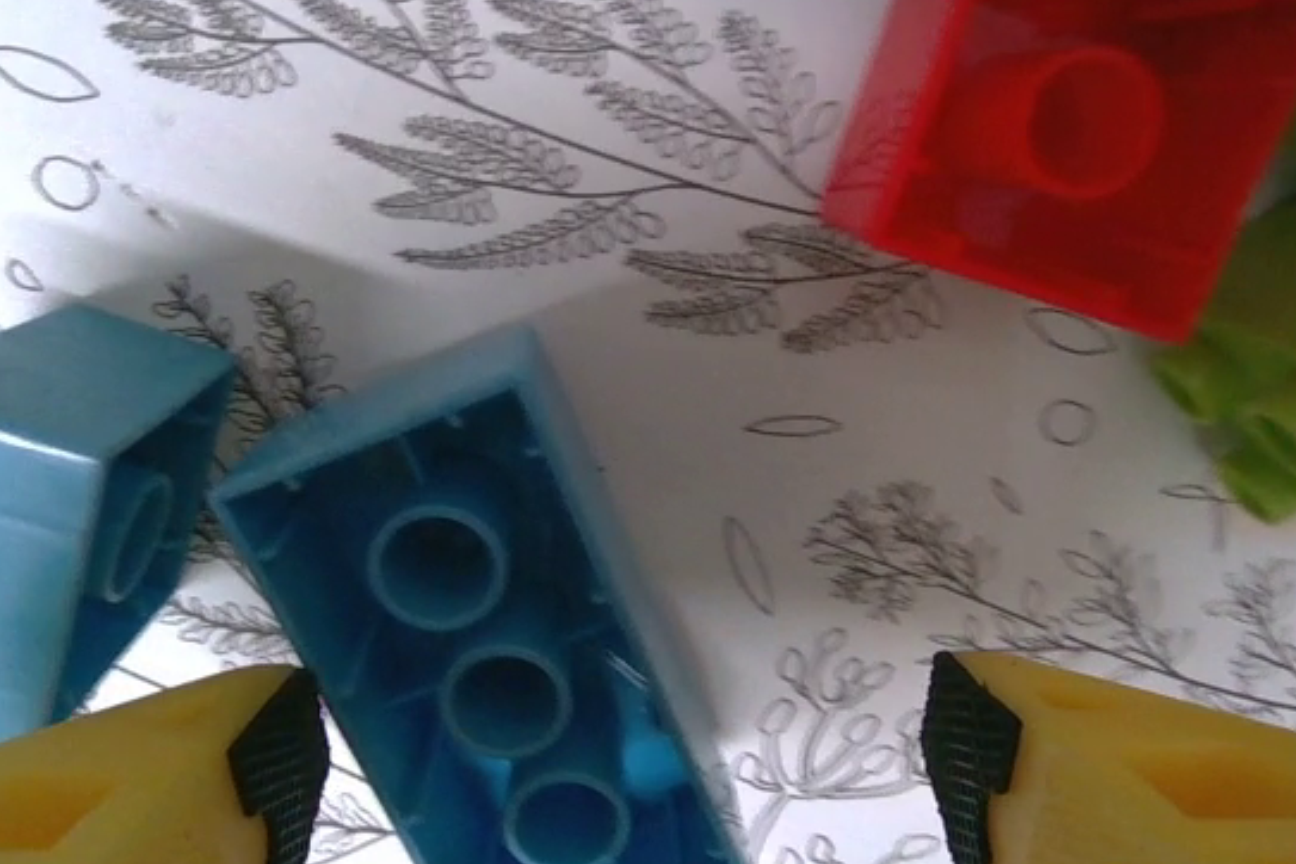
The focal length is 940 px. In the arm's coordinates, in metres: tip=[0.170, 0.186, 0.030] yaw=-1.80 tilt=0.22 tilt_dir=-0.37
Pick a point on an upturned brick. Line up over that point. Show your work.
Upturned brick: pixel (476, 659)
Spot straight below the gripper: (623, 674)
Error right in the picture ≈ -0.015 m
Error up in the picture ≈ 0.003 m
Picture right, in the arm's axes = (cos(yaw), sin(yaw)) = (cos(-1.80), sin(-1.80)) = (-0.227, -0.974)
Picture up, in the arm's axes = (-sin(yaw), cos(yaw)) = (0.974, -0.227)
Move = error right × picture right + error up × picture up = -0.015 × (-0.227, -0.974) + 0.003 × (0.974, -0.227) = (0.006, 0.014) m
Goal = tip + move = (0.170, 0.186) + (0.006, 0.014) = (0.176, 0.200) m
Length of the move = √(0.006² + 0.014²) = 0.015 m
Lined up already (within 0.02 m)? 0.015 < 0.02, so yes
